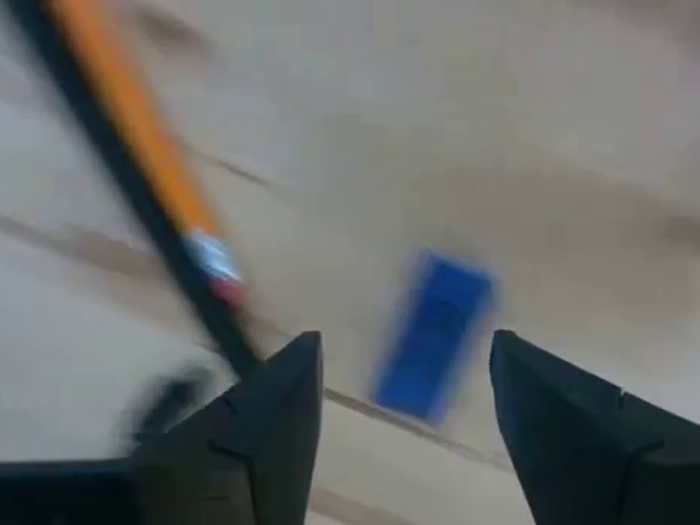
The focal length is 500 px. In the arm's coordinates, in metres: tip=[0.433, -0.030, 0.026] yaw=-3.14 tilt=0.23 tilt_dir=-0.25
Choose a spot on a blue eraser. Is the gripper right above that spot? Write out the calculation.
Blue eraser: pixel (452, 298)
Going straight down, the gripper lands at: (433, 310)
Gap right in the picture ≈ 0.004 m
Gap up in the picture ≈ 0.004 m
Picture right, in the arm's axes = (cos(yaw), sin(yaw)) = (cos(-3.14), sin(-3.14)) = (-1.000, -0.002)
Picture up, in the arm's axes = (-sin(yaw), cos(yaw)) = (0.002, -1.000)
Move = gap right · picture right + gap up · picture up = 0.004 · (-1.000, -0.002) + 0.004 · (0.002, -1.000) = (-0.004, -0.004) m
Goal = tip + move = (0.433, -0.030) + (-0.004, -0.004) = (0.429, -0.034) m
Length of the move = √((-0.004)² + (-0.004)²) = 0.006 m
Lined up (within 0.02 m)? 0.006 < 0.02, so yes
